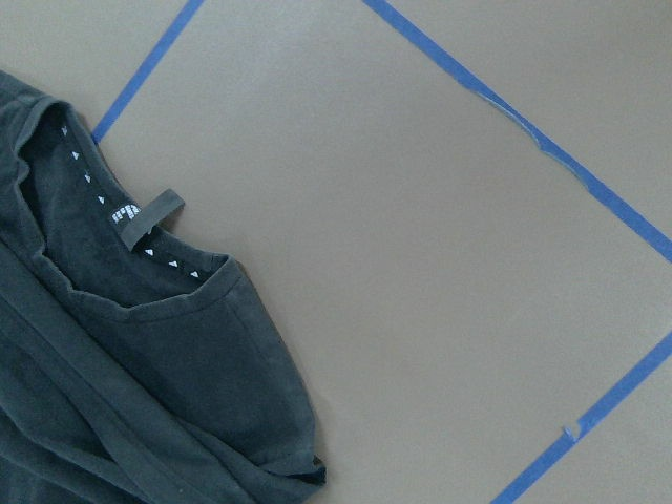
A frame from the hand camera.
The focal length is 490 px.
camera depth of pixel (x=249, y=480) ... 34 centimeters
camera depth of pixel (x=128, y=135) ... 37 centimeters
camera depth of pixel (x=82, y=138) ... 37 centimeters
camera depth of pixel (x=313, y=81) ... 34 centimeters
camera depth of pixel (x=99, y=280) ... 37 centimeters
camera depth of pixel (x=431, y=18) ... 32 centimeters
